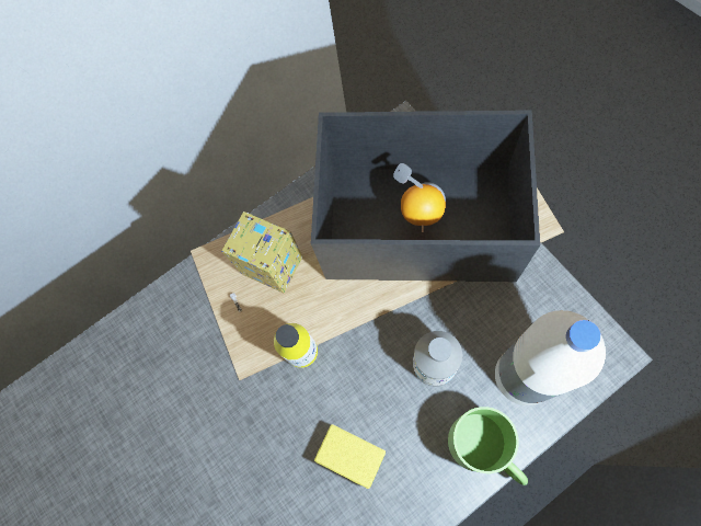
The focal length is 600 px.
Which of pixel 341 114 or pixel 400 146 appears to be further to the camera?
pixel 400 146

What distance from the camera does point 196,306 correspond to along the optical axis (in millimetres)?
967

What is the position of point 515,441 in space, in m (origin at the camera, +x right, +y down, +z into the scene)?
(0.214, 0.231, 0.776)

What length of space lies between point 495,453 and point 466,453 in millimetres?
42

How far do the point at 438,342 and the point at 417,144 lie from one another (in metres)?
0.32

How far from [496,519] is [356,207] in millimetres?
1017

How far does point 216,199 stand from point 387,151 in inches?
22.40

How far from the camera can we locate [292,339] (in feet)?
2.64

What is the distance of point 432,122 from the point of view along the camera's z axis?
0.86 meters

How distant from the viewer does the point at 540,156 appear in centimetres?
186.4

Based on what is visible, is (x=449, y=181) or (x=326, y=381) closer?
(x=326, y=381)

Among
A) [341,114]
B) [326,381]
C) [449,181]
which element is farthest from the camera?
[449,181]

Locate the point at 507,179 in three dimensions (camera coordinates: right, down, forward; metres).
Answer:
(0.259, -0.138, 0.985)

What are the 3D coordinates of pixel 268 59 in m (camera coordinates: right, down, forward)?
(-0.152, -0.379, 1.117)

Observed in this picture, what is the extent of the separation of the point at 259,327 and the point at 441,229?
33.2 centimetres

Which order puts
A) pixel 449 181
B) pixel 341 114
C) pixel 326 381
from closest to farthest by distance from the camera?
pixel 341 114
pixel 326 381
pixel 449 181

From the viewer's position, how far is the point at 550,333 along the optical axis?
2.110 ft

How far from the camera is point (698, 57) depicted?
1.93 metres

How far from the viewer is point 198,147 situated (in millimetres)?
1189

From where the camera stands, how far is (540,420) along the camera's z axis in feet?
2.86

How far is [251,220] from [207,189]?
1.613 ft

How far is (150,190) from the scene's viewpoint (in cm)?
119.8
